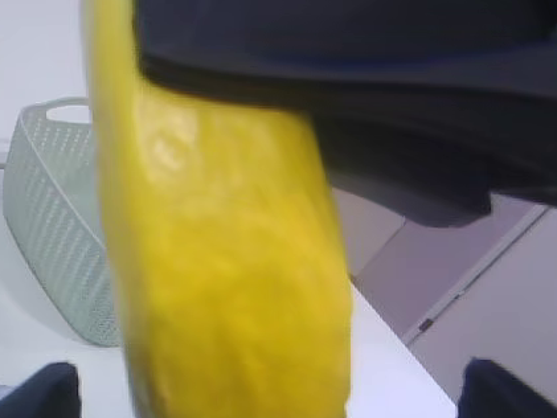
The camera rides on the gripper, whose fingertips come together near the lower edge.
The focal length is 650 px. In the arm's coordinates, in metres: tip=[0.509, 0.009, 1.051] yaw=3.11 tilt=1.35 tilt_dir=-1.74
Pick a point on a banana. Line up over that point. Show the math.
Banana: pixel (233, 339)
Spot straight below the gripper: (270, 407)
Error right in the picture ≈ -0.022 m
Error up in the picture ≈ -0.015 m (measured in the arm's xy plane; from this camera angle, the point appears above the landing spot)
Picture right, in the arm's axes = (cos(yaw), sin(yaw)) = (cos(3.11), sin(3.11)) = (-1.000, 0.032)
Picture up, in the arm's axes = (-sin(yaw), cos(yaw)) = (-0.032, -1.000)
Move = error right * picture right + error up * picture up = -0.022 * (-1.000, 0.032) + (-0.015) * (-0.032, -1.000) = (0.022, 0.014) m
New position = tip + move = (0.509, 0.009) + (0.022, 0.014) = (0.531, 0.023) m
Length of the move = sqrt(0.022^2 + 0.014^2) = 0.026 m
Lined up before moving (within 0.02 m)? 0.026 >= 0.02, so no
